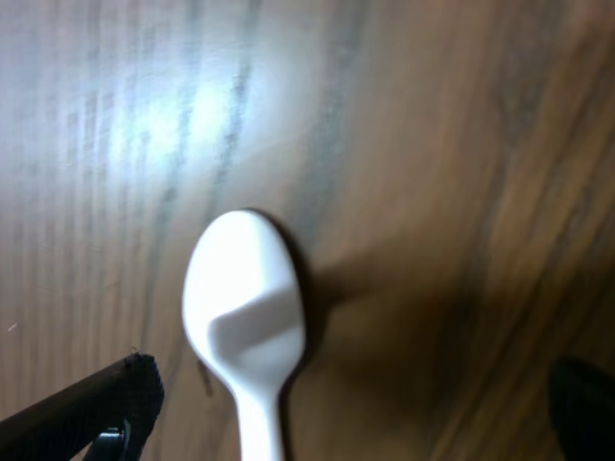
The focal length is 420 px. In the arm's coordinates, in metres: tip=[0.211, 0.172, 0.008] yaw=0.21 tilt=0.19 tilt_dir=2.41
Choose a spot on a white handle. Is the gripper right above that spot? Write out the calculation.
White handle: pixel (259, 418)
Where the gripper would land: (355, 329)
Offset right in the picture ≈ -0.028 m
Offset up in the picture ≈ -0.032 m
Picture right, in the arm's axes = (cos(yaw), sin(yaw)) = (cos(0.21), sin(0.21)) = (0.978, 0.208)
Picture up, in the arm's axes = (-sin(yaw), cos(yaw)) = (-0.208, 0.978)
Move = offset right * picture right + offset up * picture up = -0.028 * (0.978, 0.208) + (-0.032) * (-0.208, 0.978) = (-0.021, -0.037) m
Goal = tip + move = (0.211, 0.172) + (-0.021, -0.037) = (0.190, 0.135) m
Length of the move = sqrt((-0.021)^2 + (-0.037)^2) = 0.043 m
Lined up (within 0.02 m)? 0.043 >= 0.02, so no
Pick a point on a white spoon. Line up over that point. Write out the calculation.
White spoon: pixel (245, 328)
Where the gripper would land: (355, 329)
Offset right in the picture ≈ -0.029 m
Offset up in the picture ≈ 0.001 m
Picture right, in the arm's axes = (cos(yaw), sin(yaw)) = (cos(0.21), sin(0.21)) = (0.978, 0.208)
Picture up, in the arm's axes = (-sin(yaw), cos(yaw)) = (-0.208, 0.978)
Move = offset right * picture right + offset up * picture up = -0.029 * (0.978, 0.208) + 0.001 * (-0.208, 0.978) = (-0.029, -0.005) m
Goal = tip + move = (0.211, 0.172) + (-0.029, -0.005) = (0.182, 0.167) m
Length of the move = sqrt((-0.029)^2 + (-0.005)^2) = 0.029 m
Already lined up (within 0.02 m)? 0.029 >= 0.02, so no
